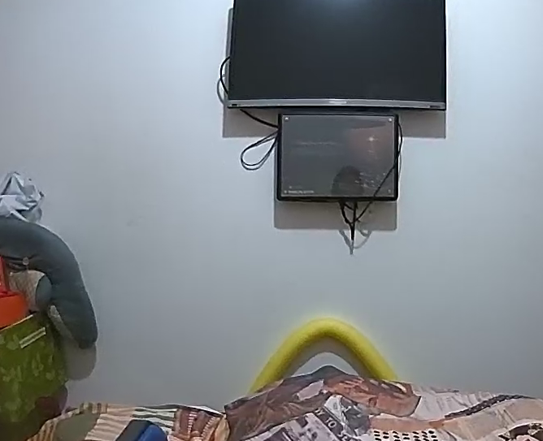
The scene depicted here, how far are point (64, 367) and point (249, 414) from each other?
113.4 centimetres

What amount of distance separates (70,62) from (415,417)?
1702 millimetres

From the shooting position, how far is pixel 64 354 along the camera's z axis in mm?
1787

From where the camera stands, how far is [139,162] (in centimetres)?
175.0

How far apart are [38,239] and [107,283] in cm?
31.4

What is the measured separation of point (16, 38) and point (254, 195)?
1223 mm

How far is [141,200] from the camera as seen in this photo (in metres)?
1.754

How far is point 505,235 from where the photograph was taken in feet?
5.434

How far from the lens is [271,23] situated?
162.8 cm

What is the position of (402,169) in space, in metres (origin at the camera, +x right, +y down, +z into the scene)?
(0.446, -0.181, 1.676)

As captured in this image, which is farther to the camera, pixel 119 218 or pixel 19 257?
pixel 119 218

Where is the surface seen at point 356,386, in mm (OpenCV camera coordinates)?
(169, 339, 974)

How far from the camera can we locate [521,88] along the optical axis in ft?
5.338

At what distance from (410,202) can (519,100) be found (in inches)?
22.40

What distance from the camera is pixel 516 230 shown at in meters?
1.653

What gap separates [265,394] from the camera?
0.998 metres

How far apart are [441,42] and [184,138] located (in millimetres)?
947

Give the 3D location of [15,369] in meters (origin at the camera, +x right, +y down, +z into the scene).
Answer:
(-0.844, 0.436, 1.402)

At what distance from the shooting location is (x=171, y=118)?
68.30 inches

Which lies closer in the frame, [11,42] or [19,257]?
[19,257]
